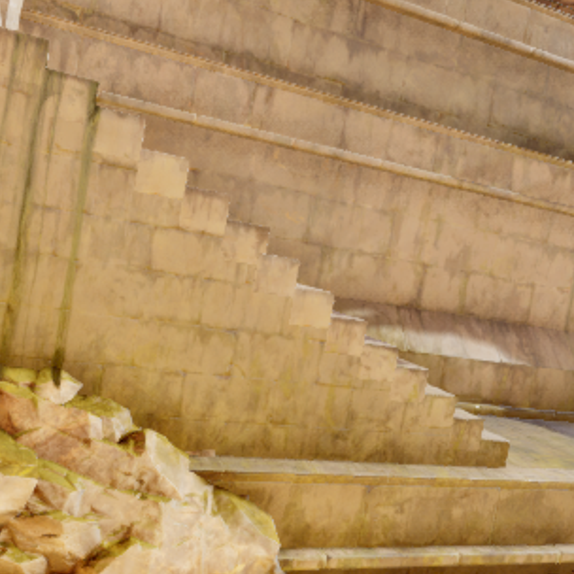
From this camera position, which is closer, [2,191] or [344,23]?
[2,191]

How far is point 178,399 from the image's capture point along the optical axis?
4.57 m

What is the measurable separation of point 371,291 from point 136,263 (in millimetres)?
4451

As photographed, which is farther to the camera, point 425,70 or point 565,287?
point 565,287

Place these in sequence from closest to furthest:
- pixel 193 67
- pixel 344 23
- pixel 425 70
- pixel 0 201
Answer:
pixel 0 201 → pixel 193 67 → pixel 344 23 → pixel 425 70

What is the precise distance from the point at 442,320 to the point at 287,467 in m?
4.48

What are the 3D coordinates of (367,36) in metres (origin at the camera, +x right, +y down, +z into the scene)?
(1.03, -3.28, 8.01)

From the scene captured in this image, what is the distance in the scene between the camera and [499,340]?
8880mm

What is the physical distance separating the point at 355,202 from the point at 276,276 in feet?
11.5

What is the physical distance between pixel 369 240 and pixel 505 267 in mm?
2312

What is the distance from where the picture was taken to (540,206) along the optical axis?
902cm

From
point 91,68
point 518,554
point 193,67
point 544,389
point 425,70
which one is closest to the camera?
point 518,554

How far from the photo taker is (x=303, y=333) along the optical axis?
492 centimetres

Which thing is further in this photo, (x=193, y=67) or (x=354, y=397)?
(x=193, y=67)

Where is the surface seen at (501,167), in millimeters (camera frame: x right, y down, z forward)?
(3023, -1710, 8824)

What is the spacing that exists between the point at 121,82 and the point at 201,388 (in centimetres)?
387

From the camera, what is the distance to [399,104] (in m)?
8.30

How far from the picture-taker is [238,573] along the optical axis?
4.38 m

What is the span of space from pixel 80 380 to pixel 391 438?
8.96 ft

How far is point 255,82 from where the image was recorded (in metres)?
7.27

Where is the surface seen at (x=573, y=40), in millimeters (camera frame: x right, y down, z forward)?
(4242, -3685, 9334)

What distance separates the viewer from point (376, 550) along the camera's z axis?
5.16 m

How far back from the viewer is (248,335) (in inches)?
187
